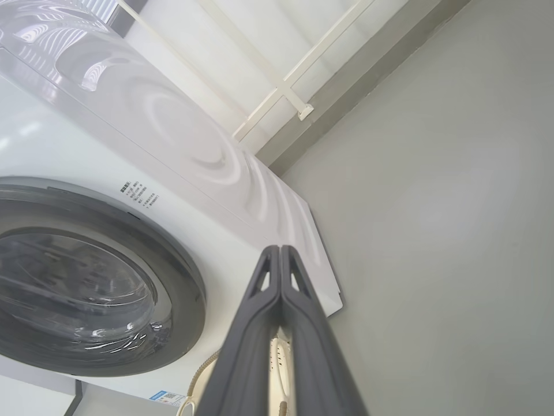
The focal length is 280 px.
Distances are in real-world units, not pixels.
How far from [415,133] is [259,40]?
2.522 feet

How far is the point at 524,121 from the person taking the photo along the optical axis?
1.946 ft

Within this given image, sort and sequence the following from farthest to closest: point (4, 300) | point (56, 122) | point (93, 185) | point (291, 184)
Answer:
point (291, 184), point (4, 300), point (93, 185), point (56, 122)

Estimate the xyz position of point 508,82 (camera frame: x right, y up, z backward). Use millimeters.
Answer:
(547, 298, -688)

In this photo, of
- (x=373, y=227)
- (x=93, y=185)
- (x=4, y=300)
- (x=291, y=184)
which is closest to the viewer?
(x=93, y=185)

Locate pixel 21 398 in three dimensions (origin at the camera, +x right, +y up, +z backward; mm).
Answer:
(-1335, -988, -1319)

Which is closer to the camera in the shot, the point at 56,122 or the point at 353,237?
the point at 56,122

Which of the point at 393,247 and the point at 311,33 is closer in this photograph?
the point at 393,247

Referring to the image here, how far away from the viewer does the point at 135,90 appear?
0.543 m

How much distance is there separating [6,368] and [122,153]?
1813mm

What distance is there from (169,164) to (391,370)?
1.686 ft

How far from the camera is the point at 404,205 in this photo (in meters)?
0.692

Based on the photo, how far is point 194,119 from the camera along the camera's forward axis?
68.2 centimetres

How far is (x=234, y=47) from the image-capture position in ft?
3.981

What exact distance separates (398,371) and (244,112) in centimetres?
120.0

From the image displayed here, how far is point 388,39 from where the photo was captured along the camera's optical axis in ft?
3.754

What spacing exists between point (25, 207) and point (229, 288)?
331mm

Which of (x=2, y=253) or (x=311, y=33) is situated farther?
(x=311, y=33)

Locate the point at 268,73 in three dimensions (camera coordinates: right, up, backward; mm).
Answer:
(-39, 561, -1234)

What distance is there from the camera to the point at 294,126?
1315 mm

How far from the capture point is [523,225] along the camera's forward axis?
0.475 meters

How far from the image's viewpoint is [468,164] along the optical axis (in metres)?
0.632

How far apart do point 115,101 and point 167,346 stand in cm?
46.1
